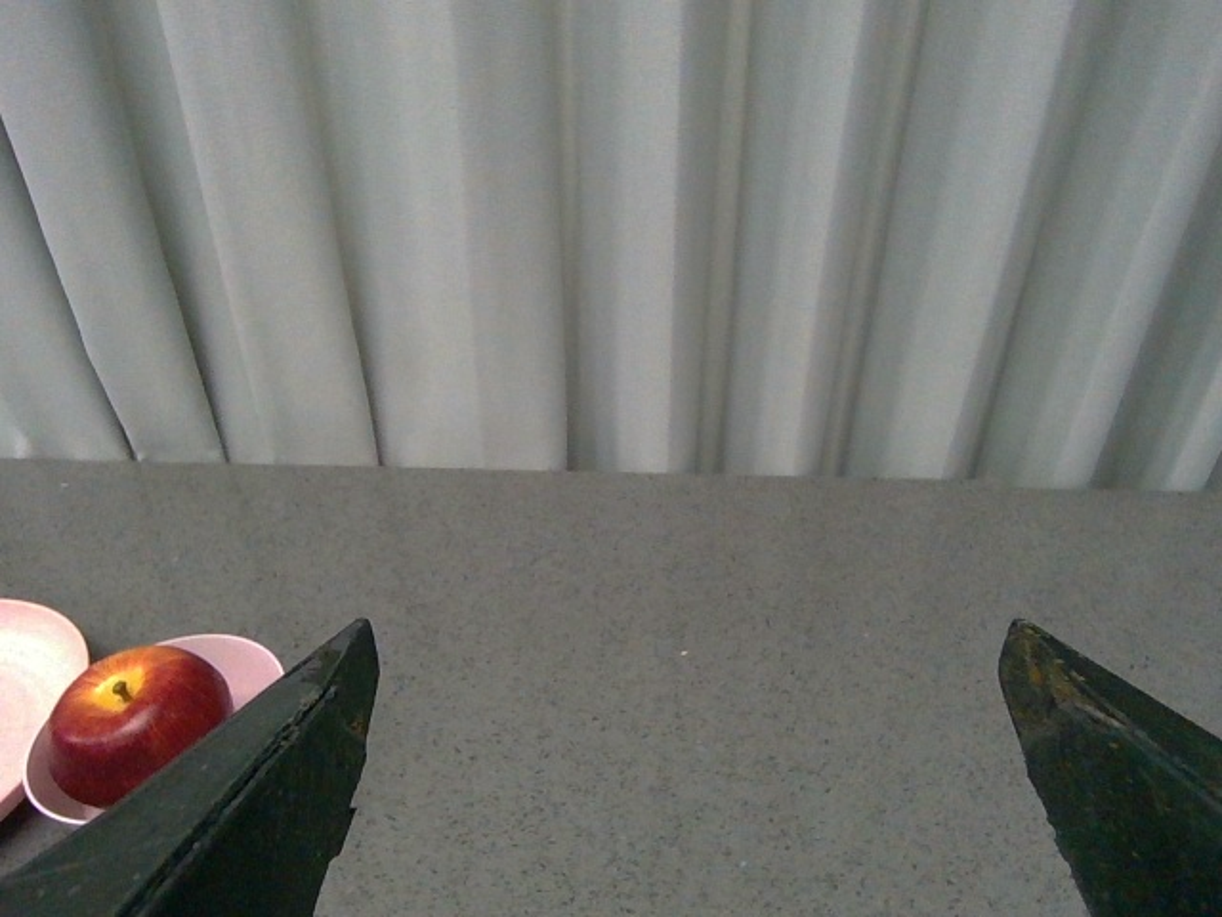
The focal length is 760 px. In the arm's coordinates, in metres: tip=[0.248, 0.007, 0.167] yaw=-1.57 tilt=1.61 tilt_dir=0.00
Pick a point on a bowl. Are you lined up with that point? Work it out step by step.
Bowl: at (239, 661)
Going straight down, the gripper lands: below the picture
Error right in the picture ≈ -0.227 m
Error up in the picture ≈ 0.255 m
Picture right, in the arm's axes = (cos(yaw), sin(yaw)) = (cos(-1.57), sin(-1.57)) = (0.001, -1.000)
Picture up, in the arm's axes = (-sin(yaw), cos(yaw)) = (1.000, 0.001)
Move = error right × picture right + error up × picture up = -0.227 × (0.001, -1.000) + 0.255 × (1.000, 0.001) = (0.255, 0.227) m
Target = tip + move = (0.248, 0.007) + (0.255, 0.227) = (0.503, 0.234) m
Length of the move = √(0.255² + 0.227²) = 0.341 m
Lined up (within 0.02 m)? 0.341 ≥ 0.02, so no
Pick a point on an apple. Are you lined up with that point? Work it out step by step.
Apple: at (134, 719)
Going straight down, the gripper lands: below the picture
Error right in the picture ≈ -0.233 m
Error up in the picture ≈ 0.177 m
Picture right, in the arm's axes = (cos(yaw), sin(yaw)) = (cos(-1.57), sin(-1.57)) = (0.001, -1.000)
Picture up, in the arm's axes = (-sin(yaw), cos(yaw)) = (1.000, 0.001)
Move = error right × picture right + error up × picture up = -0.233 × (0.001, -1.000) + 0.177 × (1.000, 0.001) = (0.177, 0.233) m
Target = tip + move = (0.248, 0.007) + (0.177, 0.233) = (0.425, 0.240) m
Length of the move = √(0.177² + 0.233²) = 0.293 m
Lined up (within 0.02 m)? 0.293 ≥ 0.02, so no
